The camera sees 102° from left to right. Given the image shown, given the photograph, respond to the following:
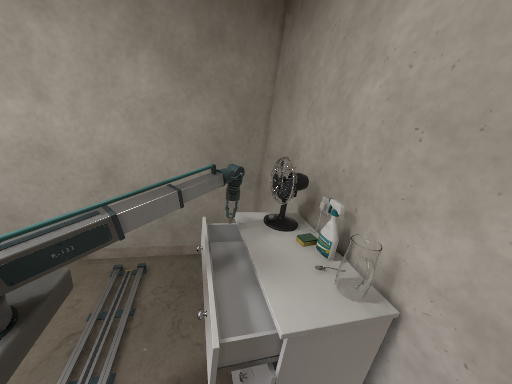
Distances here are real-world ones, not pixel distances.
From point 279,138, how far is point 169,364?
1.80m

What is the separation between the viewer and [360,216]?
3.003 feet

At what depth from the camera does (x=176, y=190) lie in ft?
2.46

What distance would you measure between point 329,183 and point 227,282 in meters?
0.73

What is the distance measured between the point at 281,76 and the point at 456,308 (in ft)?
6.10

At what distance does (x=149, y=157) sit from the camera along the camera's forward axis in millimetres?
1875

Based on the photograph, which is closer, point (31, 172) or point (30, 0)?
point (30, 0)

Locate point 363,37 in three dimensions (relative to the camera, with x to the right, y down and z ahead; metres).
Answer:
(0.489, -0.702, 0.937)

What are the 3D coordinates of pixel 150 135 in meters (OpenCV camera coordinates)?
(-0.929, -0.498, 1.816)

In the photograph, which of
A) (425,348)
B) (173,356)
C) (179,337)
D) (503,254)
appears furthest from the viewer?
(179,337)

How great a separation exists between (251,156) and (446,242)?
171.9cm

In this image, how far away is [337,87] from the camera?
3.596 feet

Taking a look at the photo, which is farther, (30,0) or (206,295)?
(30,0)

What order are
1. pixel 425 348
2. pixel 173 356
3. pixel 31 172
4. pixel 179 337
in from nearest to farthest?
pixel 425 348
pixel 173 356
pixel 179 337
pixel 31 172

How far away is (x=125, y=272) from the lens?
1913mm

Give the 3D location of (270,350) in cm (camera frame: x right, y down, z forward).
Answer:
(4.7, 51.1, 66.5)

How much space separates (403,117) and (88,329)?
2141mm

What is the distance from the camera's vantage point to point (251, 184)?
2.24m

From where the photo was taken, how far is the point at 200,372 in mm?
1277

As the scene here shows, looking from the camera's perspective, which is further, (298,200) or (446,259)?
(298,200)

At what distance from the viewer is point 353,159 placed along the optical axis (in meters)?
0.97

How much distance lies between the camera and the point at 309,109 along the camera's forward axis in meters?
1.35

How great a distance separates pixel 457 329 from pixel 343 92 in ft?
3.33
